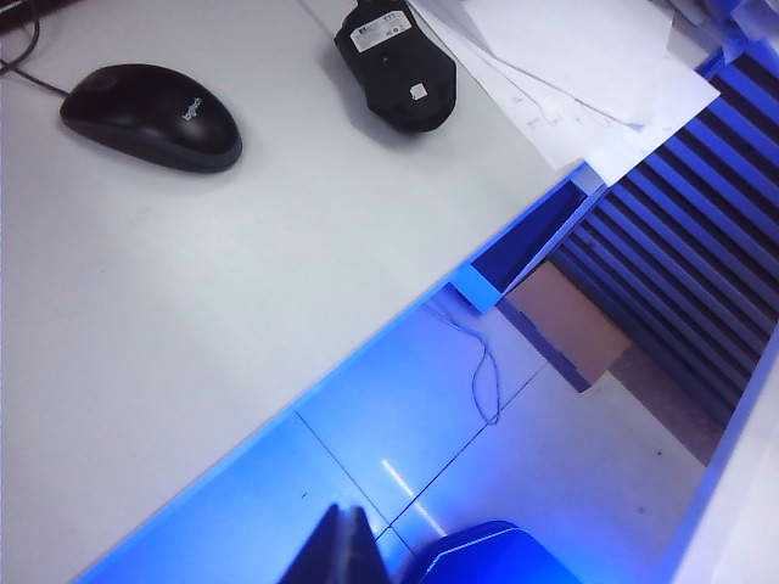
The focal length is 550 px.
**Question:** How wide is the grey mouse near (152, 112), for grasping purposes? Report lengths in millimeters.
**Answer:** 59 millimeters

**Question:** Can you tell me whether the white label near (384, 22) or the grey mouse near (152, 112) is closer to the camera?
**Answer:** It's the grey mouse.

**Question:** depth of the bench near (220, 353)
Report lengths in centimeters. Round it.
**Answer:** Looks like 31 centimeters.

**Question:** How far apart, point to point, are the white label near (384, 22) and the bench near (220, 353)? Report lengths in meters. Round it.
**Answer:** About 0.27 meters.

